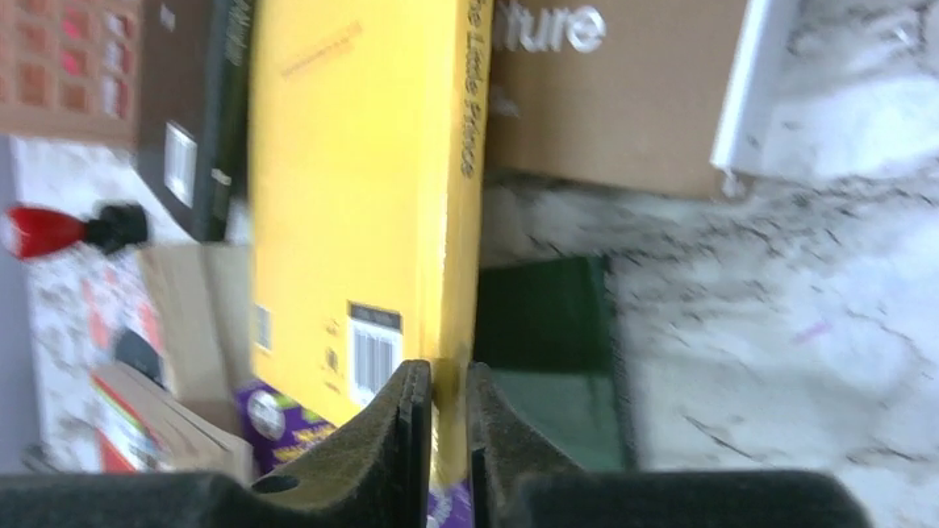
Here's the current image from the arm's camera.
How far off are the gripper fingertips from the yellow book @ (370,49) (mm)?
103 millimetres.
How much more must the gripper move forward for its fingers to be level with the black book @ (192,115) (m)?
0.158 metres.
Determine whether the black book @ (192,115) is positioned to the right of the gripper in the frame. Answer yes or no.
No.
